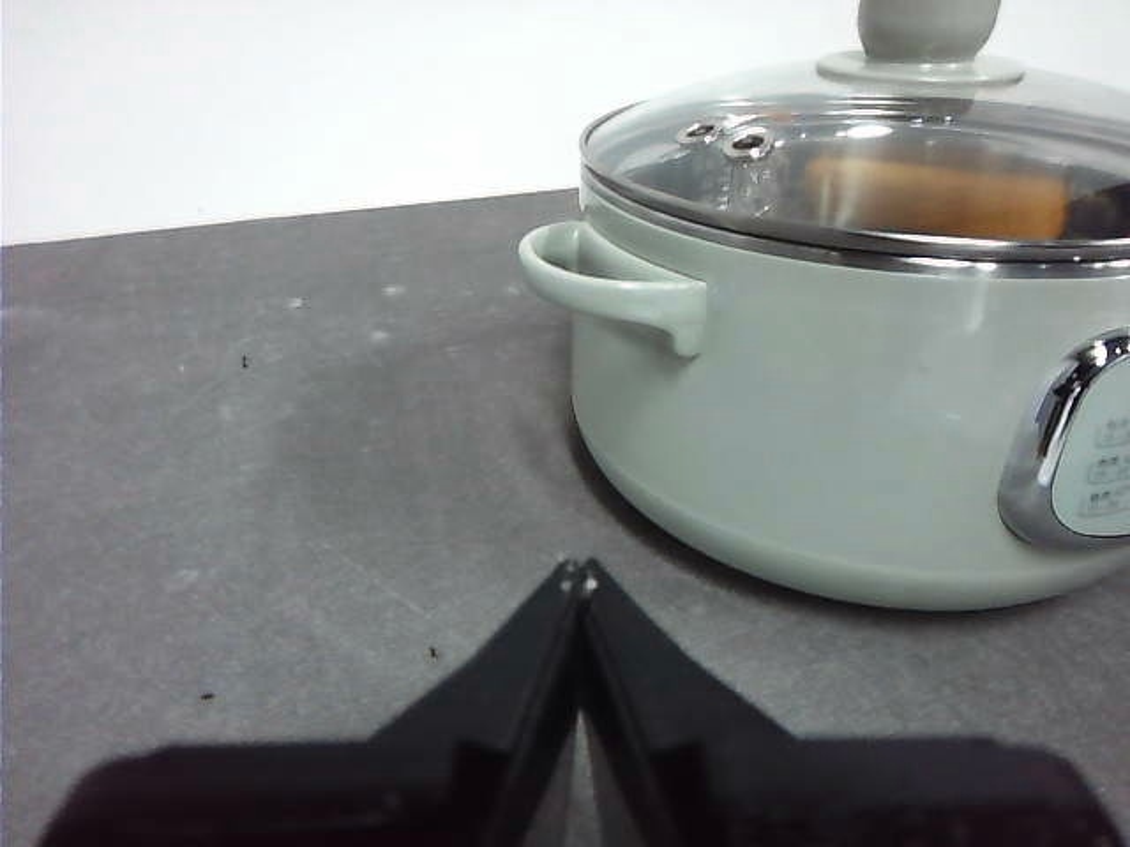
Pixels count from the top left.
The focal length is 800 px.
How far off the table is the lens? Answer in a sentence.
It's 21.3 cm up.

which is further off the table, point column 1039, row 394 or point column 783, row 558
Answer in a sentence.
Point column 1039, row 394 is higher.

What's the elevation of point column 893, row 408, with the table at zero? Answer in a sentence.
It's 9.6 cm up.

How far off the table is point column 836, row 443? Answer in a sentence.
Its height is 8.2 cm.

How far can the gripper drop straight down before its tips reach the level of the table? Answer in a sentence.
I'd estimate 12.0 cm.

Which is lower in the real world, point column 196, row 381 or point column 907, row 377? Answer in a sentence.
It's point column 196, row 381.

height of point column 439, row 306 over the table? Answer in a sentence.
Its height is 0.0 cm.

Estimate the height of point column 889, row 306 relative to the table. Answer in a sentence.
Its height is 12.5 cm.

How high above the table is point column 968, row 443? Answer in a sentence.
It's 8.7 cm up.

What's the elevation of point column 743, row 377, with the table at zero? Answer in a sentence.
It's 9.6 cm up.

